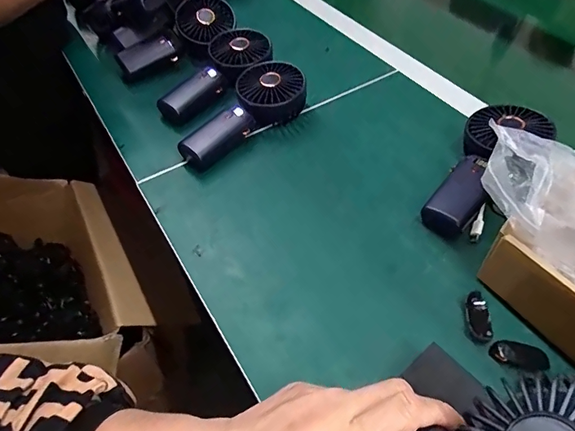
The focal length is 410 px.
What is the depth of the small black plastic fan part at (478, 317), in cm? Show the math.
Endpoints: (472, 290), (482, 343)
True span ≈ 4.6 cm
Apparent span = sqrt((482 - 472)^2 + (343 - 290)^2) = 54 px
Depth = focal length * true span / apparent span = 410 * 4.6 / 54 = 34.9 cm
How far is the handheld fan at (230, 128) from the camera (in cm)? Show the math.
Endpoints: (177, 148), (303, 74)
True span ≈ 18.4 cm
Apparent span = sqrt((303 - 177)^2 + (148 - 74)^2) = 146 px
Depth = focal length * true span / apparent span = 410 * 18.4 / 146 = 51.7 cm
